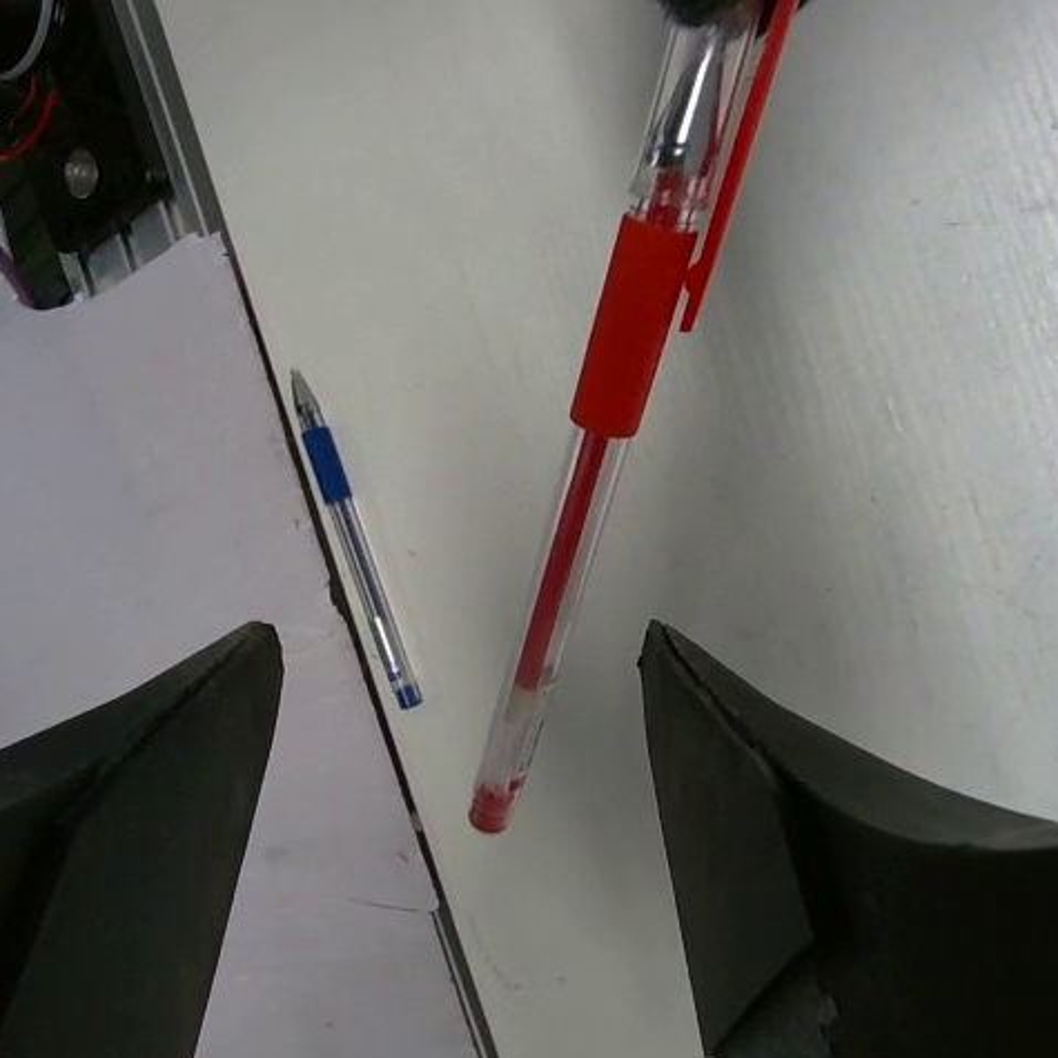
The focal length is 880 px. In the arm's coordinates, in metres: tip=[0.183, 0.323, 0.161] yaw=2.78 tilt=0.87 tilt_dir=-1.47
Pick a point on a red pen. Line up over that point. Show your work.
Red pen: at (707, 112)
Spot straight below the gripper: (693, 547)
Gap right in the picture ≈ 0.044 m
Gap up in the picture ≈ 0.074 m
Picture right, in the arm's axes = (cos(yaw), sin(yaw)) = (cos(2.78), sin(2.78)) = (-0.935, 0.354)
Picture up, in the arm's axes = (-sin(yaw), cos(yaw)) = (-0.354, -0.935)
Move = gap right × picture right + gap up × picture up = 0.044 × (-0.935, 0.354) + 0.074 × (-0.354, -0.935) = (-0.067, -0.054) m
New position = tip + move = (0.183, 0.323) + (-0.067, -0.054) = (0.116, 0.269) m
Distance to move = √((-0.067)² + (-0.054)²) = 0.086 m
Lined up before the move (within 0.02 m)? 0.086 ≥ 0.02, so no
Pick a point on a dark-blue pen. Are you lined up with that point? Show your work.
Dark-blue pen: at (315, 435)
Spot straight below the gripper: (693, 547)
Gap right in the picture ≈ -0.147 m
Gap up in the picture ≈ 0.033 m
Picture right, in the arm's axes = (cos(yaw), sin(yaw)) = (cos(2.78), sin(2.78)) = (-0.935, 0.354)
Picture up, in the arm's axes = (-sin(yaw), cos(yaw)) = (-0.354, -0.935)
Move = gap right × picture right + gap up × picture up = -0.147 × (-0.935, 0.354) + 0.033 × (-0.354, -0.935) = (0.126, -0.083) m
New position = tip + move = (0.183, 0.323) + (0.126, -0.083) = (0.309, 0.240) m
Distance to move = √(0.126² + (-0.083)²) = 0.151 m
Lined up (within 0.02 m)? 0.151 ≥ 0.02, so no
